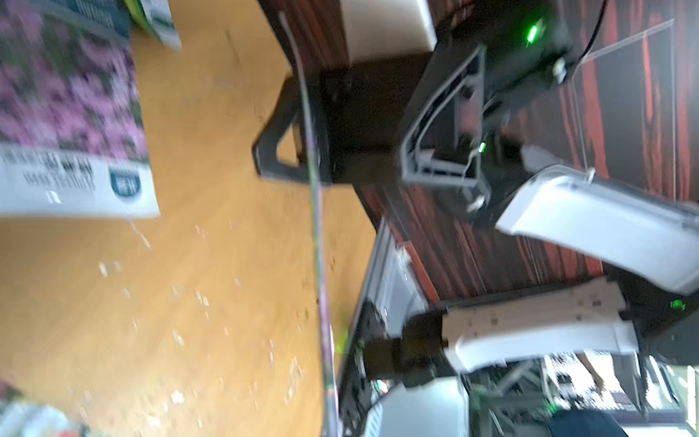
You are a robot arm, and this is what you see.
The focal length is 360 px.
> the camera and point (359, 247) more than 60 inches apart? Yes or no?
no
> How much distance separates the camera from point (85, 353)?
9.2 inches
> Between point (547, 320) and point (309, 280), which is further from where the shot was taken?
point (309, 280)
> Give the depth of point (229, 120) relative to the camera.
17.0 inches
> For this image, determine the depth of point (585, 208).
12.1 inches
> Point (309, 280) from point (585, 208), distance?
12.8 inches
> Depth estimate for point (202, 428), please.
11.7 inches
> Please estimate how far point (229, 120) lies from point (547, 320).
17.0 inches
